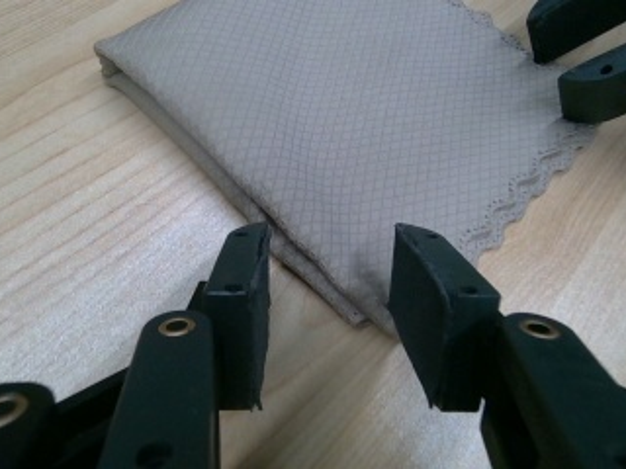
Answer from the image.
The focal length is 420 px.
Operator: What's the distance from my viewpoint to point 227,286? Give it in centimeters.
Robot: 6.9 cm.
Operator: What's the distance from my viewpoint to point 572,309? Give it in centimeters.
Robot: 11.9 cm.
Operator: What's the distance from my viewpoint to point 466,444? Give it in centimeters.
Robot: 10.0 cm.
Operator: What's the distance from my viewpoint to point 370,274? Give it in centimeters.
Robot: 10.0 cm.
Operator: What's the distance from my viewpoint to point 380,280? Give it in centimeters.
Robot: 9.9 cm.
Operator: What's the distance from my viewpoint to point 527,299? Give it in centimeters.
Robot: 11.9 cm.
